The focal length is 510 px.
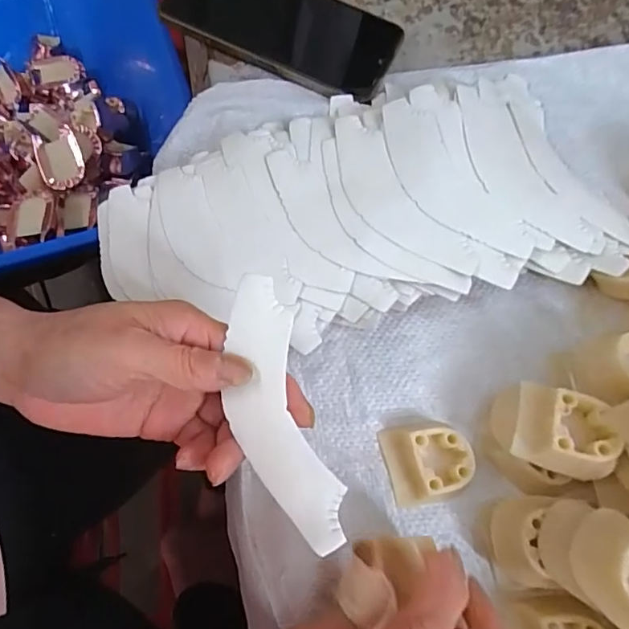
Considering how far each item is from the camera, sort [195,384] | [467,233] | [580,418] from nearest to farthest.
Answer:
1. [195,384]
2. [580,418]
3. [467,233]

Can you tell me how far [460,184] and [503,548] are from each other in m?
0.19

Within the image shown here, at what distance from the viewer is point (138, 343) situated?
205 mm

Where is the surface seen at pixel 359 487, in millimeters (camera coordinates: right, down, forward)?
(20, 88, 277)

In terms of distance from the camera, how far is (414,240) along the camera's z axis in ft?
0.98

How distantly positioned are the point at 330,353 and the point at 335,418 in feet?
0.12

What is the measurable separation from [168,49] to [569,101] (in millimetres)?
435

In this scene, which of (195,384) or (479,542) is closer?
(195,384)

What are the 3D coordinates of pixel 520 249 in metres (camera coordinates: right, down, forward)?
(0.112, -0.038, 0.311)

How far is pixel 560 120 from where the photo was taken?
387mm

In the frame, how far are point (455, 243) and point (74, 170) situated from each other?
1.068 ft

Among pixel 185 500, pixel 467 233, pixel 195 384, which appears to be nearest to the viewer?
pixel 195 384

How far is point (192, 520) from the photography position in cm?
71.8

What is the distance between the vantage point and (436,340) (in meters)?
0.31

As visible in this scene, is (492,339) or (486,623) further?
(492,339)

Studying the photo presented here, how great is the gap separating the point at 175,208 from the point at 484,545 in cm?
24.6

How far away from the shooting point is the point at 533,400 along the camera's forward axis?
27.6 centimetres

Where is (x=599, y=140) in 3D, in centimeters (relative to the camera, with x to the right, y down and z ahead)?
(19.2, -12.1, 38.4)

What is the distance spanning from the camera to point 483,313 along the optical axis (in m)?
0.32

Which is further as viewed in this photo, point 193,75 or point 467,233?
point 193,75

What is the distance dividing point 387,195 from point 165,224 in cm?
13.2

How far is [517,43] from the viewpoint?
0.40 m

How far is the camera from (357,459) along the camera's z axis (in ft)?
0.92
